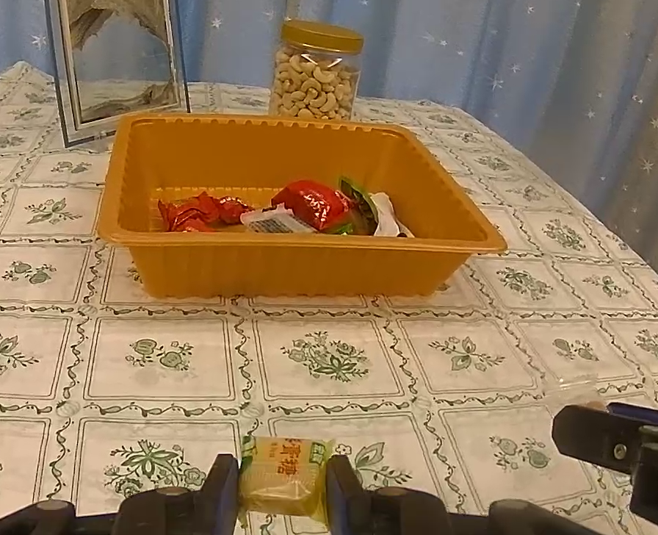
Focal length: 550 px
Check the photo: how much farther is pixel <416, 51> than pixel <261, 248> in cm? A rough figure will do.
57 centimeters more distance.
Find the difference in distance from the camera, pixel <36, 73> versus pixel <365, 363>. (in cm) A rough figure will do.
39 centimeters behind.
How far off is pixel <465, 477> from pixel <261, 248> in cm? A rough figure will do.
~18 centimeters
